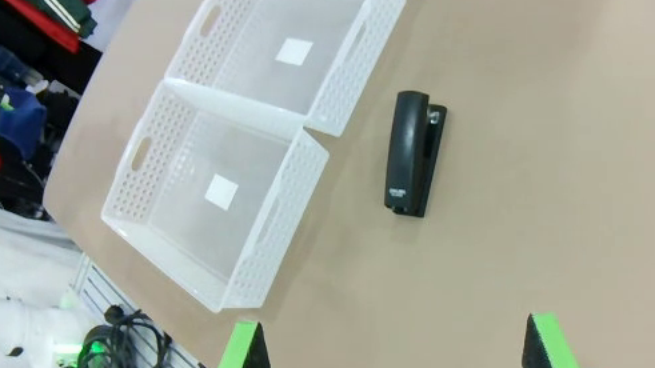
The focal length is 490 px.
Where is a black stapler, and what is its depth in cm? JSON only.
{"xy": [412, 154], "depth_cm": 44.7}
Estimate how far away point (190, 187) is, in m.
0.634
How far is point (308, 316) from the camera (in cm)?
49.7
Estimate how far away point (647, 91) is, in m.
0.410
